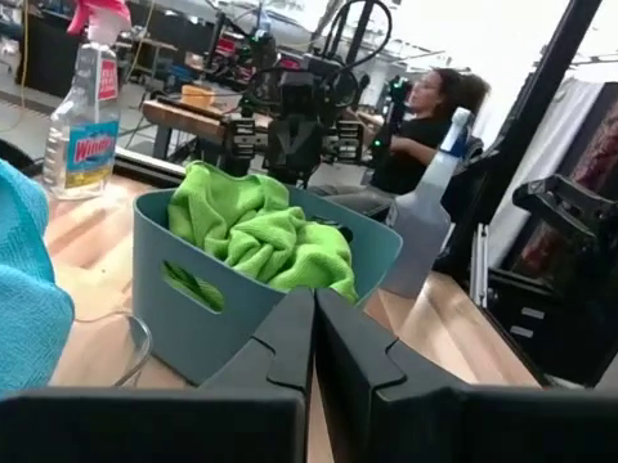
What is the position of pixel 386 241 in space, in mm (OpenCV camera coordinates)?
(87, 11, 479)

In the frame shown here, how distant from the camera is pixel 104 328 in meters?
0.35

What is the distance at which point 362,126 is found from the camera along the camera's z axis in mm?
572

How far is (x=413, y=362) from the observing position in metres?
0.07

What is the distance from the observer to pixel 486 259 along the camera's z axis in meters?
0.76

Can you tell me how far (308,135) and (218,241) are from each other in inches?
9.69

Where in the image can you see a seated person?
(420, 113)

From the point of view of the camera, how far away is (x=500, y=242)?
136.42 inches

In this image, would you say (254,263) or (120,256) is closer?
(254,263)

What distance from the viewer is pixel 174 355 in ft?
1.06

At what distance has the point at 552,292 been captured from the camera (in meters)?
0.85

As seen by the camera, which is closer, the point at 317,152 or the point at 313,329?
the point at 313,329

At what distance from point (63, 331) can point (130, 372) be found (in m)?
0.15

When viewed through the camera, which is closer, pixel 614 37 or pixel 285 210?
pixel 285 210

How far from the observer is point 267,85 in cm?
58.1

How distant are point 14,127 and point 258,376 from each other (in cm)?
432.5

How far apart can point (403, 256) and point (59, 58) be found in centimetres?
574.5

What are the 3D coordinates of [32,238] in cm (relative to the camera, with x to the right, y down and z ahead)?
(-13.3, 0.3, 19.0)
